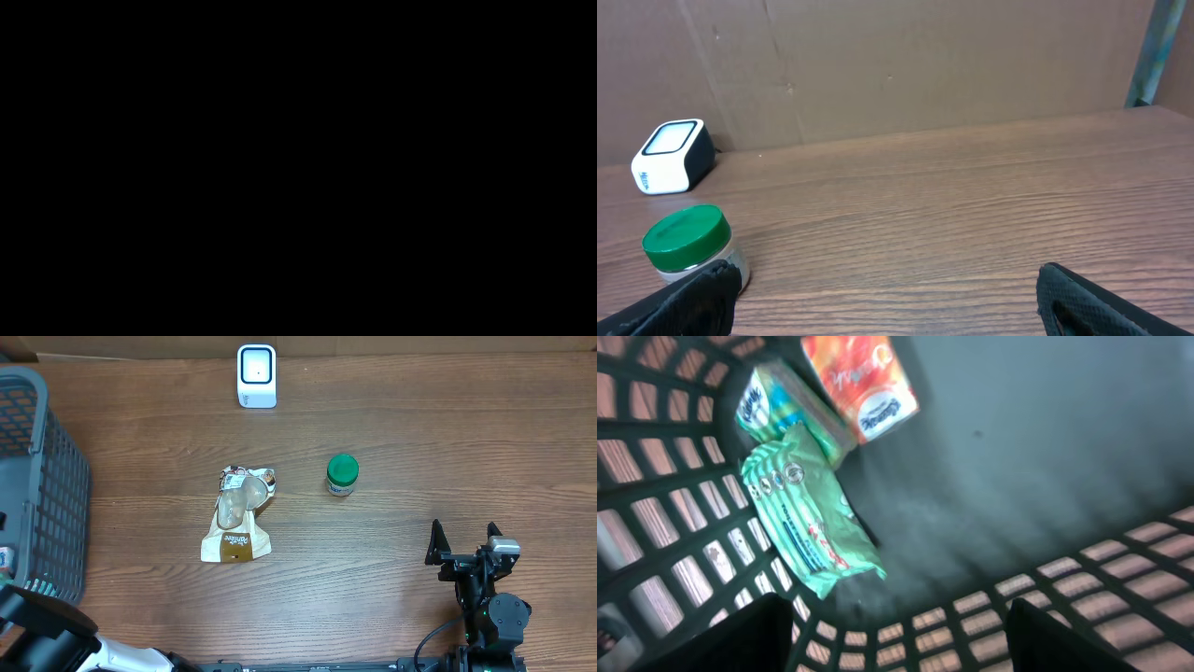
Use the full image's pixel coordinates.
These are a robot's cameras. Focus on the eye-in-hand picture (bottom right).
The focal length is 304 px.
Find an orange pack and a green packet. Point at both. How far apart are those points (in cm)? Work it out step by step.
Orange pack: pixel (863, 383), depth ≈ 19.9 cm
Green packet: pixel (807, 513), depth ≈ 19.8 cm
Offset in the image plane ≈ 9.3 cm
Depth offset = 19.9 - 19.8 = 0.1 cm
Total distance = √(offset in the image plane² + depth offset²) = √(9.3² + 0.1²) = 9.3 cm
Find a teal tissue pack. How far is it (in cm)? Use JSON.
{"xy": [769, 405], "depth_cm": 19.4}
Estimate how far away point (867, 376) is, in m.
0.20
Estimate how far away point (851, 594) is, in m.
0.26
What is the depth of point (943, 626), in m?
0.23
